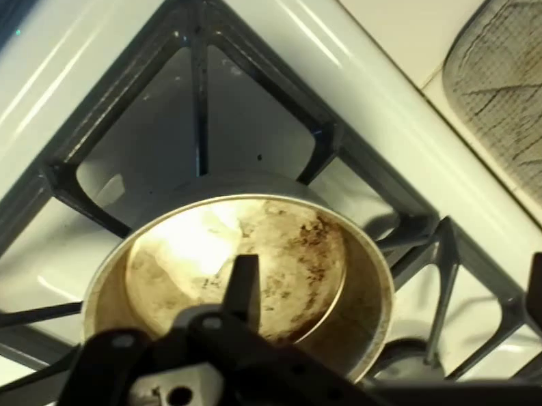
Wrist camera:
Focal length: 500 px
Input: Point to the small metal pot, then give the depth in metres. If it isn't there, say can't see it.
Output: (300,287), 0.327 meters
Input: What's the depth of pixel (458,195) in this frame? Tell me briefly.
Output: 0.357 meters.
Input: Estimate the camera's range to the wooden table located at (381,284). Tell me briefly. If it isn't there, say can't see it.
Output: can't see it
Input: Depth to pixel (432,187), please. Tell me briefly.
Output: The depth is 0.351 meters.
